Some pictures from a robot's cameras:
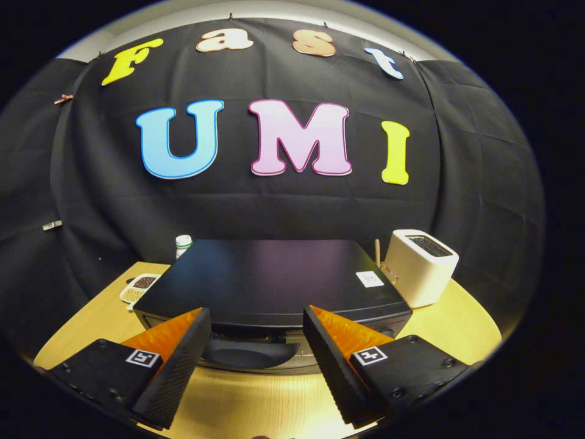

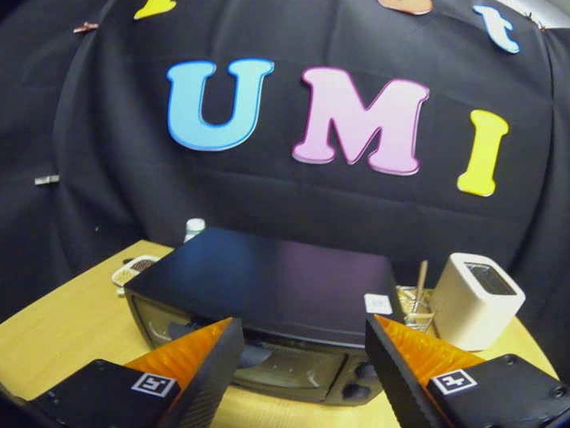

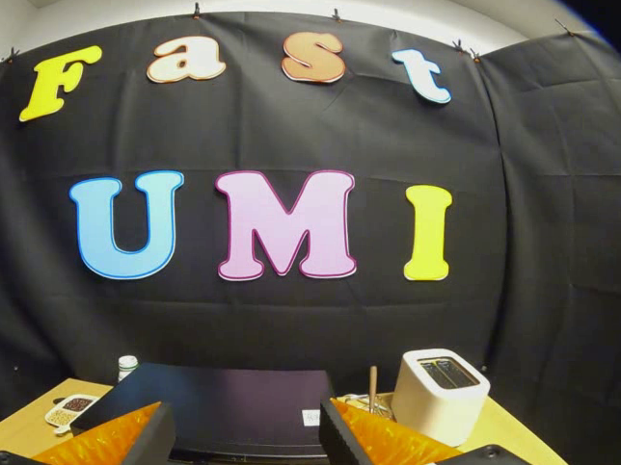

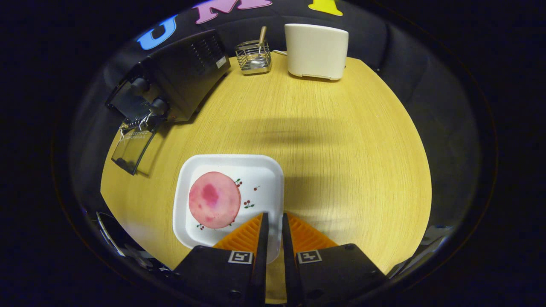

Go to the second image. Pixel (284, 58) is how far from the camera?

66.3 cm

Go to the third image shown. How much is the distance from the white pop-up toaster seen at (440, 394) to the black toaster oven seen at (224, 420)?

33.8 cm

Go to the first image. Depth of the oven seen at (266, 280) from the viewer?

23.0 cm

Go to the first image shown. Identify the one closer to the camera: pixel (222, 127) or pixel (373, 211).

pixel (222, 127)

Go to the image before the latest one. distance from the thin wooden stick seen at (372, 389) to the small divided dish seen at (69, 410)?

64.8 cm

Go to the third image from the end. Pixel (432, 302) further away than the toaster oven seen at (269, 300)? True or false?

true

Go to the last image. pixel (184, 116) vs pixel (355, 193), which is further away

pixel (184, 116)

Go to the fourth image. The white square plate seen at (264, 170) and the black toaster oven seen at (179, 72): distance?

24.7 cm

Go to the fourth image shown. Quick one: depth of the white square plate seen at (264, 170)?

18.4 cm

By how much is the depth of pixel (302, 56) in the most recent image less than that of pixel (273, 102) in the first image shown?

38.0 cm

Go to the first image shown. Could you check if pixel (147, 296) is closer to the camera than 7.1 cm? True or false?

false

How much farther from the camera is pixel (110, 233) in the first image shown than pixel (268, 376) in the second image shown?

28.5 cm

